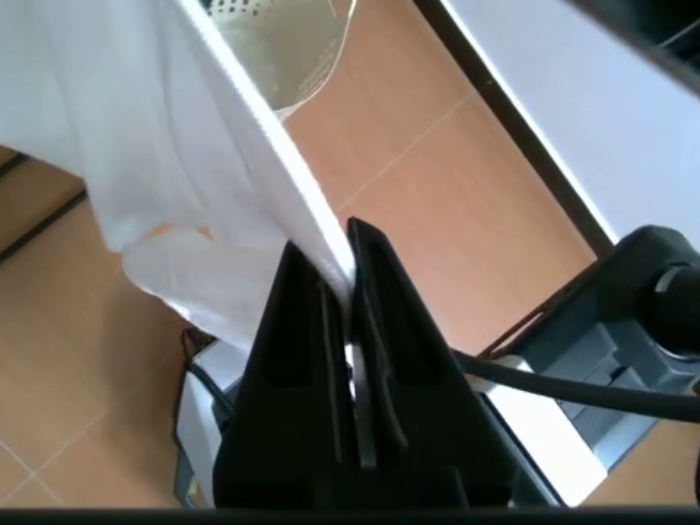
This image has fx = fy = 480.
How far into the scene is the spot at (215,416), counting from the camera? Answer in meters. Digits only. 1.0
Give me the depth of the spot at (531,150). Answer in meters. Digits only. 1.6
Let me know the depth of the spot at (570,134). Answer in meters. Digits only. 1.5
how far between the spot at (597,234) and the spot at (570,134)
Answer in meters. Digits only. 0.4
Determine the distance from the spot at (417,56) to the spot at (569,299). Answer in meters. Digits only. 1.3
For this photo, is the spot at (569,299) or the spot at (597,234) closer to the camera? spot at (569,299)
